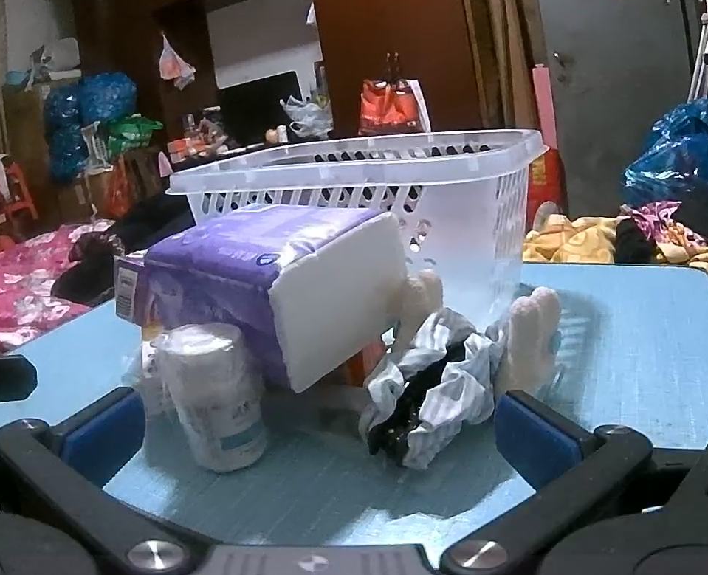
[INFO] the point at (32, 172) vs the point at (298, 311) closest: the point at (298, 311)
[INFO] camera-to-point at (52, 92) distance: 10 feet
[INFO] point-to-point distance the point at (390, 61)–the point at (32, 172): 8 feet
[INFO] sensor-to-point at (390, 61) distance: 8 feet
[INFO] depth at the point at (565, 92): 8 feet
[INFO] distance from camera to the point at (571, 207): 9 feet
